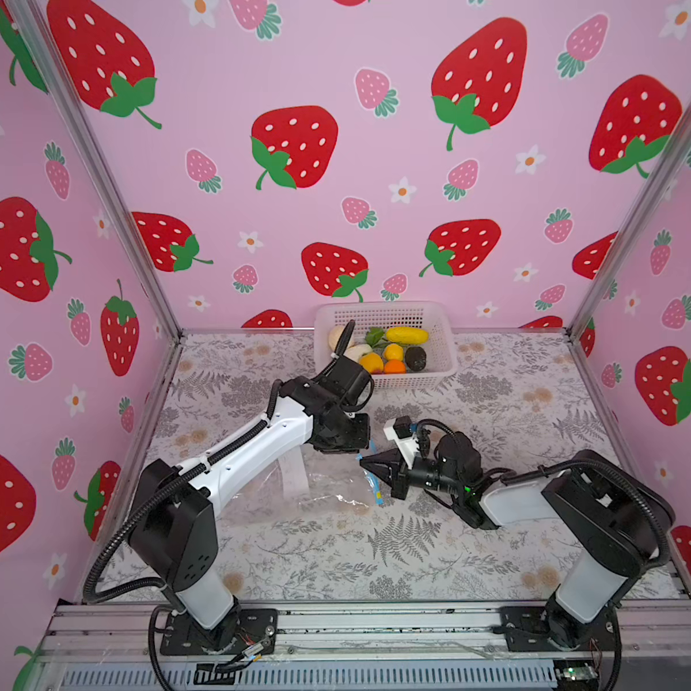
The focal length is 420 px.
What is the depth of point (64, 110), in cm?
78.5
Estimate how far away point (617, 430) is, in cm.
108.6
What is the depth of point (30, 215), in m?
0.723
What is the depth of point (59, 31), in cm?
73.0
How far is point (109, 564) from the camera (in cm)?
38.4
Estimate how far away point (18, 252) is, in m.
0.697
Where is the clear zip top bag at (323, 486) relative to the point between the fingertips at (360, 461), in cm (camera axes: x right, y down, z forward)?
-8.1, 7.7, 10.3
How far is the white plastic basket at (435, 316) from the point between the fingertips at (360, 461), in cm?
50.1
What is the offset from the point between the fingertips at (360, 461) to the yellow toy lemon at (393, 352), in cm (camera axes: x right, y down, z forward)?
9.5, -22.9, 29.5
